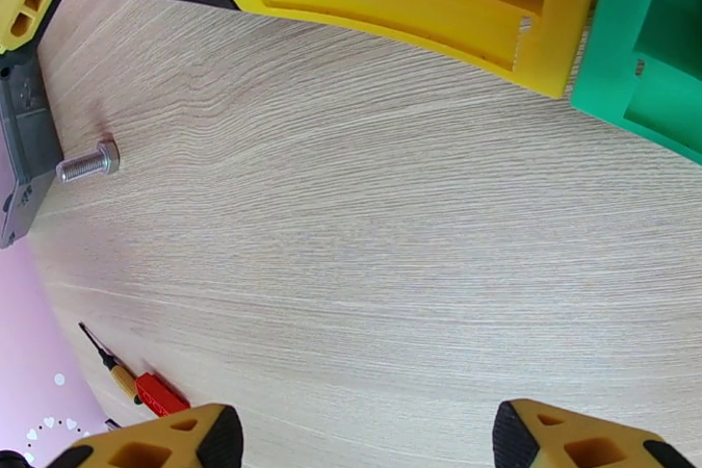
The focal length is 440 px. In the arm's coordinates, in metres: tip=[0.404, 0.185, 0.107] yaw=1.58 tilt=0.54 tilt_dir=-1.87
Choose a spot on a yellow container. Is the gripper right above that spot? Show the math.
Yellow container: at (504, 8)
Going straight down, the gripper lands at: (487, 263)
Gap right in the picture ~ 0.012 m
Gap up in the picture ~ 0.092 m
Picture right, in the arm's axes = (cos(yaw), sin(yaw)) = (cos(1.58), sin(1.58)) = (-0.009, 1.000)
Picture up, in the arm's axes = (-sin(yaw), cos(yaw)) = (-1.000, -0.009)
Move = gap right * picture right + gap up * picture up = 0.012 * (-0.009, 1.000) + 0.092 * (-1.000, -0.009) = (-0.092, 0.011) m
Goal = tip + move = (0.404, 0.185) + (-0.092, 0.011) = (0.312, 0.196) m
Length of the move = sqrt((-0.092)**2 + 0.011**2) = 0.093 m
Lined up (within 0.02 m)? 0.093 >= 0.02, so no
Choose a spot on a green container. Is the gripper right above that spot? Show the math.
Green container: at (657, 76)
Going straight down, the gripper lands at: (487, 263)
Gap right in the picture ~ 0.052 m
Gap up in the picture ~ 0.079 m
Picture right, in the arm's axes = (cos(yaw), sin(yaw)) = (cos(1.58), sin(1.58)) = (-0.009, 1.000)
Picture up, in the arm's axes = (-sin(yaw), cos(yaw)) = (-1.000, -0.009)
Move = gap right * picture right + gap up * picture up = 0.052 * (-0.009, 1.000) + 0.079 * (-1.000, -0.009) = (-0.079, 0.051) m
Goal = tip + move = (0.404, 0.185) + (-0.079, 0.051) = (0.325, 0.236) m
Length of the move = sqrt((-0.079)**2 + 0.051**2) = 0.094 m
Lined up (within 0.02 m)? 0.094 >= 0.02, so no
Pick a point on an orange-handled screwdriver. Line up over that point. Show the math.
Orange-handled screwdriver: at (126, 382)
Going straight down, the gripper lands at: (487, 263)
Gap right in the picture ~ -0.363 m
Gap up in the picture ~ -0.236 m
Picture right, in the arm's axes = (cos(yaw), sin(yaw)) = (cos(1.58), sin(1.58)) = (-0.009, 1.000)
Picture up, in the arm's axes = (-sin(yaw), cos(yaw)) = (-1.000, -0.009)
Move = gap right * picture right + gap up * picture up = -0.363 * (-0.009, 1.000) + (-0.236) * (-1.000, -0.009) = (0.239, -0.361) m
Goal = tip + move = (0.404, 0.185) + (0.239, -0.361) = (0.643, -0.176) m
Length of the move = sqrt(0.239**2 + (-0.361)**2) = 0.433 m
Lined up before the move (within 0.02 m)? 0.433 >= 0.02, so no
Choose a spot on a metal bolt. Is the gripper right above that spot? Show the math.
Metal bolt: at (103, 162)
Going straight down, the gripper lands at: (487, 263)
Gap right in the picture ~ -0.270 m
Gap up in the picture ~ 0.022 m
Picture right, in the arm's axes = (cos(yaw), sin(yaw)) = (cos(1.58), sin(1.58)) = (-0.009, 1.000)
Picture up, in the arm's axes = (-sin(yaw), cos(yaw)) = (-1.000, -0.009)
Move = gap right * picture right + gap up * picture up = -0.270 * (-0.009, 1.000) + 0.022 * (-1.000, -0.009) = (-0.020, -0.270) m
Goal = tip + move = (0.404, 0.185) + (-0.020, -0.270) = (0.384, -0.085) m
Length of the move = sqrt((-0.020)**2 + (-0.270)**2) = 0.271 m
Lined up (within 0.02 m)? 0.271 >= 0.02, so no
